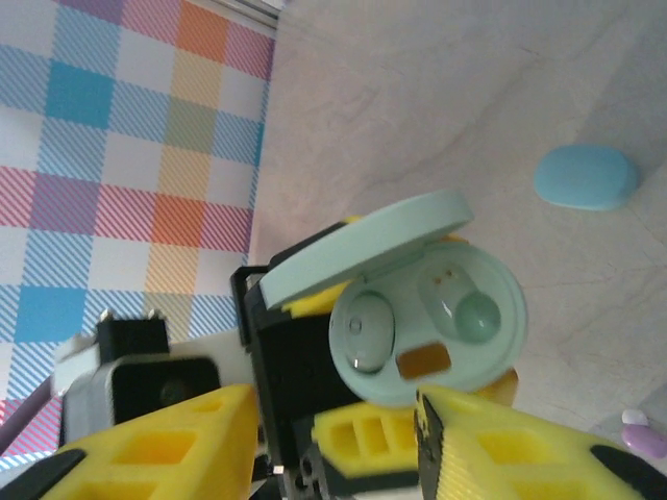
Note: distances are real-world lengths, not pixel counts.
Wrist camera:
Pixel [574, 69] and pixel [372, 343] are 0.295 m apart.
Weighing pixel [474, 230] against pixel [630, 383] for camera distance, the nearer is pixel [630, 383].
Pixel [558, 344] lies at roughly 0.289 m from the camera.
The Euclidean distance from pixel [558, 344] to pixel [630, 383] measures 0.047 m.
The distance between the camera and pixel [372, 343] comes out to 0.119 m.
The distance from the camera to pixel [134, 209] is 0.699 m.
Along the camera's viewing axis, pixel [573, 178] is 0.267 m out.
